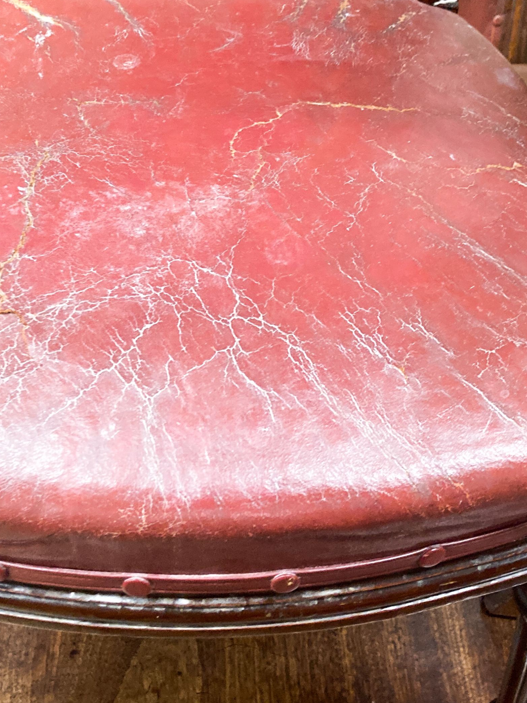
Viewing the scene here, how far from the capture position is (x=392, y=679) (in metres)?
0.91

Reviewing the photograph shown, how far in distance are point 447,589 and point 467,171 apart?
10.2 inches

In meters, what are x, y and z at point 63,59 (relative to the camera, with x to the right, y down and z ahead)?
(-0.15, -0.22, 0.75)

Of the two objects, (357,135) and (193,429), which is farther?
(357,135)

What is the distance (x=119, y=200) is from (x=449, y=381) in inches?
9.1

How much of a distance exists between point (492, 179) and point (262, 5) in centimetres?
26

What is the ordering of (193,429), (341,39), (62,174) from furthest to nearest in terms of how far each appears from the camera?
(341,39) > (62,174) > (193,429)

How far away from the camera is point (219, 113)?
706mm

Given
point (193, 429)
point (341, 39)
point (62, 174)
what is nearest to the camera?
point (193, 429)

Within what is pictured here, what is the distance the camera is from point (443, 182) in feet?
2.18

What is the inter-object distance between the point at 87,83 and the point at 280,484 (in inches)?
14.0

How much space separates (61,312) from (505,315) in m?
0.25

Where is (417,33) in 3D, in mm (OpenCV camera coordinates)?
(121, -248, 793)

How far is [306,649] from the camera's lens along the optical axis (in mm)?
936

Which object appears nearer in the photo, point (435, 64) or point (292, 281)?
point (292, 281)

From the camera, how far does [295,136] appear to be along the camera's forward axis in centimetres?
69

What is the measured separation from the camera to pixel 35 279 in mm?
591

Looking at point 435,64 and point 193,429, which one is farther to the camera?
point 435,64

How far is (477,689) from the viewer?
90cm

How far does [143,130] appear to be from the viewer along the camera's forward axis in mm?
690

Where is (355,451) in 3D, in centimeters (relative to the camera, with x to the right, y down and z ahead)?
(5, 5, 53)

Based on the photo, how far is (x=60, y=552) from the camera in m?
0.55

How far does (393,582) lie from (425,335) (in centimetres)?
14
